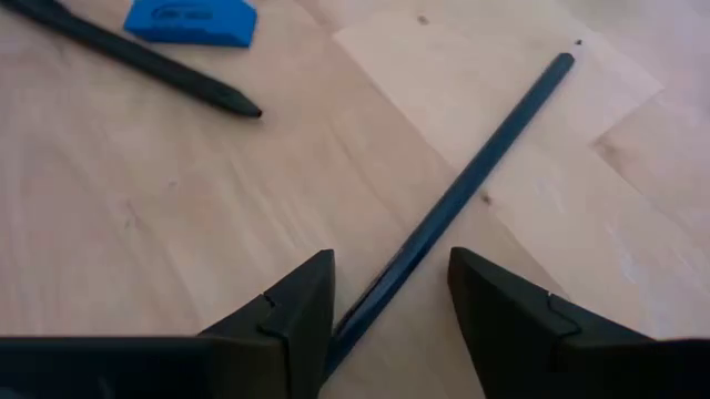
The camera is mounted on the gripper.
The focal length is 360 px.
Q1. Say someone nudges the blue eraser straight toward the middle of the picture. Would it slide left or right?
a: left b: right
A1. b

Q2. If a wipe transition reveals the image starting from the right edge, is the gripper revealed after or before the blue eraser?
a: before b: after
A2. a

